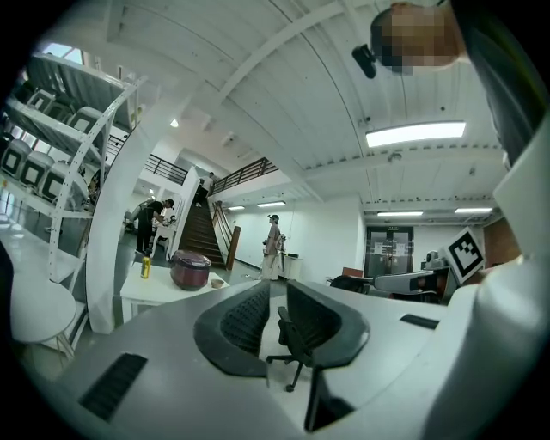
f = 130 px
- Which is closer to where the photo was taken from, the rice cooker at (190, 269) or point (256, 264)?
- The rice cooker at (190, 269)
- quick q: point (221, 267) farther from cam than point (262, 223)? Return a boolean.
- False
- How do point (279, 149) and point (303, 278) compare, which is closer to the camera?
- Point (279, 149)
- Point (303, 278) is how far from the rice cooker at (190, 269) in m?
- Approx. 3.16 m
